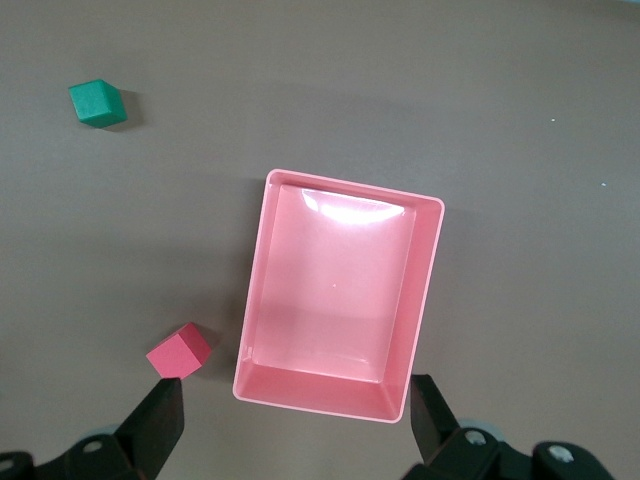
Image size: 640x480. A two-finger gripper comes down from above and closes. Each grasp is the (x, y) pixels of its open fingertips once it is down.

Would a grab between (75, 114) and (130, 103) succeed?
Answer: Yes

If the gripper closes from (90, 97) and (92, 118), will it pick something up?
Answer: No

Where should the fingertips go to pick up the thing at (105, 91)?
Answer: [[92, 78], [108, 133]]

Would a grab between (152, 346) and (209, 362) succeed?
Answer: Yes

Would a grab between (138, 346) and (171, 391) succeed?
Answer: No

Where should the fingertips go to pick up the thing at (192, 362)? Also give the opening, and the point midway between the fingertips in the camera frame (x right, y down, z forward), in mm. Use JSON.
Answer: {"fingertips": [[158, 334], [202, 371]], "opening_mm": 88, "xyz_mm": [-218, 171, 593]}

